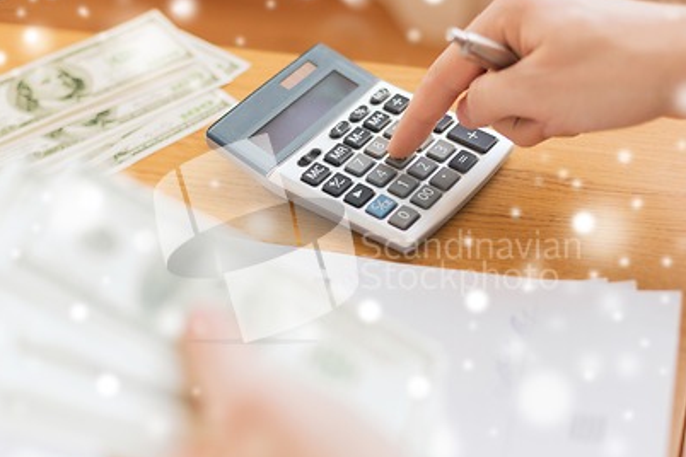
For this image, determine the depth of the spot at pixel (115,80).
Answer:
around 795 mm
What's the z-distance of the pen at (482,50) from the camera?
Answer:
around 689 mm
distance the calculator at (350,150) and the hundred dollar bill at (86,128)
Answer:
around 146 mm
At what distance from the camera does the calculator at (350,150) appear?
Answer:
around 722 mm
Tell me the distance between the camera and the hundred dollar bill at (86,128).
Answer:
around 764 mm
